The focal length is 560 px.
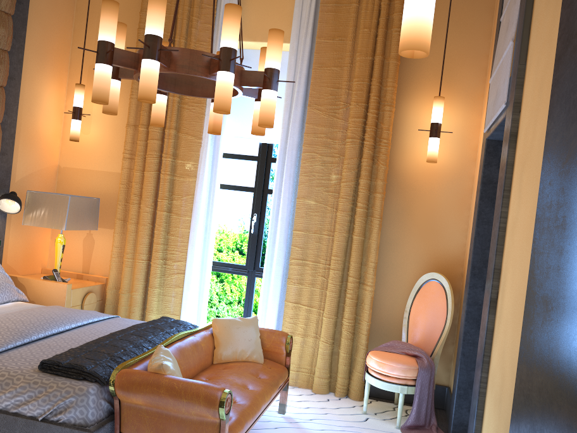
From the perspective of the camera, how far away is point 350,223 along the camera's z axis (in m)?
4.71

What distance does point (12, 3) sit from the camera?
4.57 m

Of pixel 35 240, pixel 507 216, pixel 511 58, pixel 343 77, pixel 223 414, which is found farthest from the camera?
pixel 35 240

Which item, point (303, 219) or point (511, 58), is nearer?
point (511, 58)

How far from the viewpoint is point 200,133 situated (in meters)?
5.05

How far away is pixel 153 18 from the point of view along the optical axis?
8.89 ft

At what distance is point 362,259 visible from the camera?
4734mm

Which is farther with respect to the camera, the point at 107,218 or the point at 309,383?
the point at 107,218

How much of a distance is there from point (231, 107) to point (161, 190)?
3.48 ft

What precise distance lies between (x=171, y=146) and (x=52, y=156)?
1280mm

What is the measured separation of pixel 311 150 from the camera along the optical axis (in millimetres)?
4826

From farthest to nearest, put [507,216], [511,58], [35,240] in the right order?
1. [35,240]
2. [511,58]
3. [507,216]

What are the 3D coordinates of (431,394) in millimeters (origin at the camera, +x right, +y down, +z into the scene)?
(1074, 1335, 4178)

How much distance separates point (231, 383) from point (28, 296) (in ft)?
7.63

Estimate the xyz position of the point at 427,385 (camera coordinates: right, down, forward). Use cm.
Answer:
(103, 125, 413)

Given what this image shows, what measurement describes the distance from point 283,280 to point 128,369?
222 cm

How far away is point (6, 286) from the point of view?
172 inches

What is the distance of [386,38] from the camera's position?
4.71 metres

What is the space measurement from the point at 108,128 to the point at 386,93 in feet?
8.73

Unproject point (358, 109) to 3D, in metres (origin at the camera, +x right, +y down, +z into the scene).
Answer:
(0.58, -0.89, 4.68)

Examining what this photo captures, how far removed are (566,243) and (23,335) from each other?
3238mm

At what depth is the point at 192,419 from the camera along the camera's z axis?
8.99 feet
